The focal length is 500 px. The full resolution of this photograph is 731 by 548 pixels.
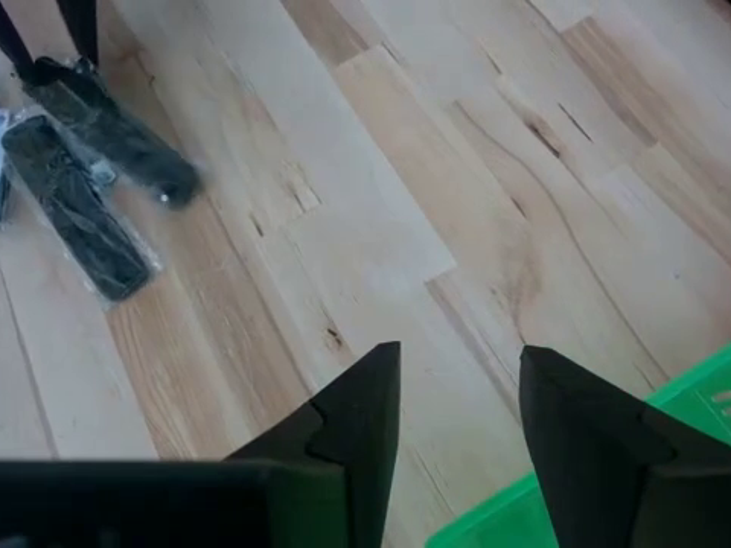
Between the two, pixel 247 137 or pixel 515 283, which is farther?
pixel 247 137

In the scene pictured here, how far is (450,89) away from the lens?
11.37 inches

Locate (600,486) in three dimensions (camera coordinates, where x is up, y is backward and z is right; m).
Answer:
(-0.030, -0.066, 0.033)

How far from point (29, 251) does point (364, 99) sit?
21.1 centimetres

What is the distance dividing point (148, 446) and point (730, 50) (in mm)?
382

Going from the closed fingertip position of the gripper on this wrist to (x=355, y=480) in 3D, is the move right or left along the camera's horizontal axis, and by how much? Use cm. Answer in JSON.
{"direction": "left", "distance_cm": 2.2}

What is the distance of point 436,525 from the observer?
21.6 cm

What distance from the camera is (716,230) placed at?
0.236m

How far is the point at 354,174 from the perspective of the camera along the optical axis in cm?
28.1

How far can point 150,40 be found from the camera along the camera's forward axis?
338 millimetres

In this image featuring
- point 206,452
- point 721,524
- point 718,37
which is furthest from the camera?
point 718,37

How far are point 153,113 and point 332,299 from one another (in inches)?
6.70

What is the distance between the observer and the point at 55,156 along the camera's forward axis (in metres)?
0.307

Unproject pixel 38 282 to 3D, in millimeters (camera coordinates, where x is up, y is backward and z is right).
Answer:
(-5, -291, -181)

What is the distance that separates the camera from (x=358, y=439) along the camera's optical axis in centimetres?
6.5

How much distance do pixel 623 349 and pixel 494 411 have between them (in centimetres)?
6.9

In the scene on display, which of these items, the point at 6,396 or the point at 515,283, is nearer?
the point at 515,283

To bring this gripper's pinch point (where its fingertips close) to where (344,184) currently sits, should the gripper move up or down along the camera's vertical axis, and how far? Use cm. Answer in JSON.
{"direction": "up", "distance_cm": 6.9}

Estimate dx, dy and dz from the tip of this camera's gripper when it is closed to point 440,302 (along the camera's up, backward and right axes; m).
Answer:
(0.005, -0.141, 0.018)

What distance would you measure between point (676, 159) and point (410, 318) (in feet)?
0.552

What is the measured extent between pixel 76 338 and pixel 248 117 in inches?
6.11

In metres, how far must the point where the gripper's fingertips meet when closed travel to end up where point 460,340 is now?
0.137

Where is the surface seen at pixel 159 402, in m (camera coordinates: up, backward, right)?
(-0.064, -0.257, -0.102)

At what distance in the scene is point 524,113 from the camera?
275 mm

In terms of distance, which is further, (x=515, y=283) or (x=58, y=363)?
(x=58, y=363)

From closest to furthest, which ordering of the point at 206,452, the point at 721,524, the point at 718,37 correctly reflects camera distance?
the point at 721,524, the point at 206,452, the point at 718,37

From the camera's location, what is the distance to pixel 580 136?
26.5cm
